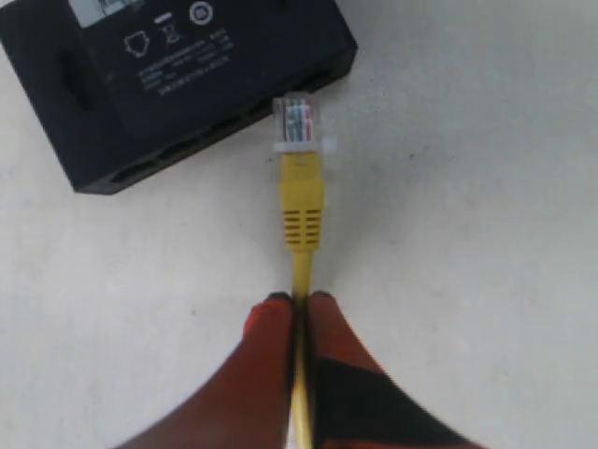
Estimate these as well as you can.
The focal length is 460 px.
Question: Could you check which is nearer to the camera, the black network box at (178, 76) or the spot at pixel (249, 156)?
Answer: The black network box at (178, 76).

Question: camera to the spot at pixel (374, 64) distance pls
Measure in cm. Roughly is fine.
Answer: 14 centimetres.

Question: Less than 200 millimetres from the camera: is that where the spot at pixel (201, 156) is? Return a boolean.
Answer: True

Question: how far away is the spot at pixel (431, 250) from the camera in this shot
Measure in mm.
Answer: 138 millimetres.

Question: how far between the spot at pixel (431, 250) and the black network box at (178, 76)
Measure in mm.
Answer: 86 millimetres.

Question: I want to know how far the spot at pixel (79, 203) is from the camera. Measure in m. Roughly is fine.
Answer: 0.14 metres.

